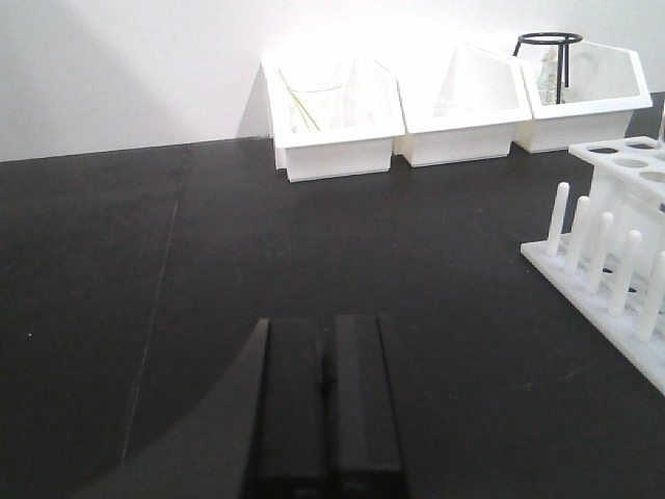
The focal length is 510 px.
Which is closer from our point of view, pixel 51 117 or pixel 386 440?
pixel 386 440

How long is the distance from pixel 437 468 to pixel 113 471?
0.899 ft

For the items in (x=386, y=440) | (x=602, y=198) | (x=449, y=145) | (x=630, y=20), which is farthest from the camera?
(x=630, y=20)

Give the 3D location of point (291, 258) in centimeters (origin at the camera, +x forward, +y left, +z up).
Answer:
(47.8, 2.7, -3.1)

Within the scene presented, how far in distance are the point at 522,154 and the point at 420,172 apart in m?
0.146

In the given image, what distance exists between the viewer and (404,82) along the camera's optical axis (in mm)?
630

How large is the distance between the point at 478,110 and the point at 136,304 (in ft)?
1.742

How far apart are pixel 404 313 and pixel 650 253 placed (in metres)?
0.173

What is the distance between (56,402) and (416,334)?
0.817ft

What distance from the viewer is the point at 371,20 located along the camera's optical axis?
2.523ft

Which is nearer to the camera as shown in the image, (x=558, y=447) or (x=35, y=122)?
(x=558, y=447)

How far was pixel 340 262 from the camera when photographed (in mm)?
466

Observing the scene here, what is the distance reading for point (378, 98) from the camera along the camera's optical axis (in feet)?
2.194

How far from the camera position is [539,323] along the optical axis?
0.375 metres

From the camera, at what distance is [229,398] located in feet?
0.280

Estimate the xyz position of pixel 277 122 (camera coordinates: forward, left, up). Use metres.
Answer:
(0.595, 0.049, 0.120)

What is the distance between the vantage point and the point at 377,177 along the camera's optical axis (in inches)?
24.94

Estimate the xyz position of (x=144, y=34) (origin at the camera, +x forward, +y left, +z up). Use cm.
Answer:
(73.2, 25.0, 27.2)

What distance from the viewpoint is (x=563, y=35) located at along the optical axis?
0.702 meters

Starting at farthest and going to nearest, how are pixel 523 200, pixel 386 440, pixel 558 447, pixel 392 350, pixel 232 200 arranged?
pixel 232 200 > pixel 523 200 > pixel 558 447 > pixel 392 350 > pixel 386 440

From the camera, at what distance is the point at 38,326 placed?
0.408 m

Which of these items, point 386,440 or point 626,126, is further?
point 626,126

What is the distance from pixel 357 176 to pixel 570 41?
0.328 metres
